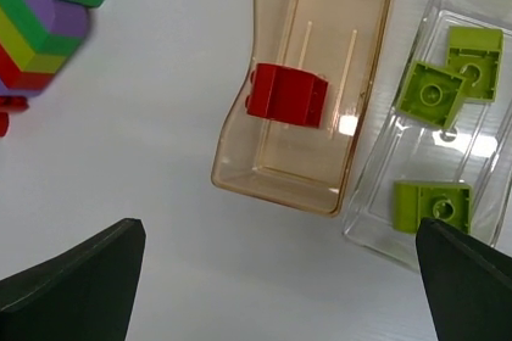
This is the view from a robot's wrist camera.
(1) Left or right of the gripper: the purple brick at [64, 18]?
Solution: From what I can see, left.
(2) Along the approach vector, what's the offset from the TCP to the purple brick at [64, 18]?
Solution: The purple brick at [64, 18]: 22.3 cm.
